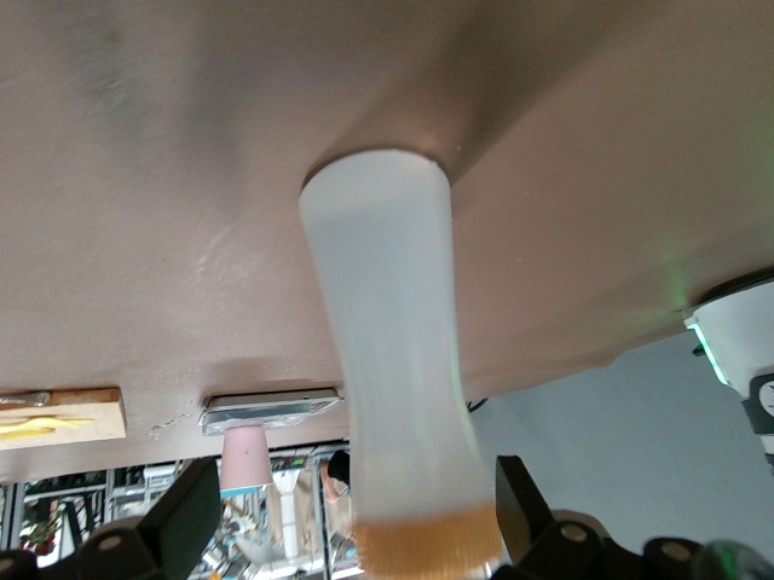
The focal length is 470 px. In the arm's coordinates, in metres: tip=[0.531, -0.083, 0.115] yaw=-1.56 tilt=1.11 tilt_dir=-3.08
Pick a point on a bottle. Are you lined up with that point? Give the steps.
Bottle: pixel (390, 364)
Spot straight below the gripper: (358, 462)
Offset right in the picture: about 0.015 m
Offset up in the picture: about 0.002 m
Picture right, in the arm's axes = (cos(yaw), sin(yaw)) = (cos(-1.56), sin(-1.56)) = (0.011, -1.000)
Picture up, in the arm's axes = (-sin(yaw), cos(yaw)) = (1.000, 0.011)
Move = offset right * picture right + offset up * picture up = 0.015 * (0.011, -1.000) + 0.002 * (1.000, 0.011) = (0.002, -0.015) m
Target = tip + move = (0.531, -0.083) + (0.002, -0.015) = (0.533, -0.098) m
Distance to move = sqrt(0.002^2 + (-0.015)^2) = 0.015 m
Lined up (within 0.02 m)? 0.015 < 0.02, so yes
